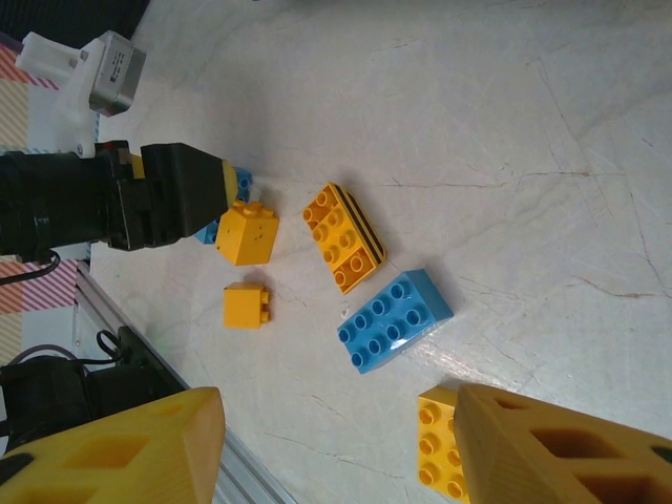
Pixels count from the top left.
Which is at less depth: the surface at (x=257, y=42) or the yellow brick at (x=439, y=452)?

The yellow brick at (x=439, y=452) is nearer the lens.

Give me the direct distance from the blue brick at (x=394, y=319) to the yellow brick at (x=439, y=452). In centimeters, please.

The distance is about 7.0 centimeters.

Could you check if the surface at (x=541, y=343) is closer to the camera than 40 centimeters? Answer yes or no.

Yes

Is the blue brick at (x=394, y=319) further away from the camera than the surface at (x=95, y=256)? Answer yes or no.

No

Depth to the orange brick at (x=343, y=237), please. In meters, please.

That's 0.246 meters.

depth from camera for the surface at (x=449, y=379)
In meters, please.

Approximately 0.225 meters.

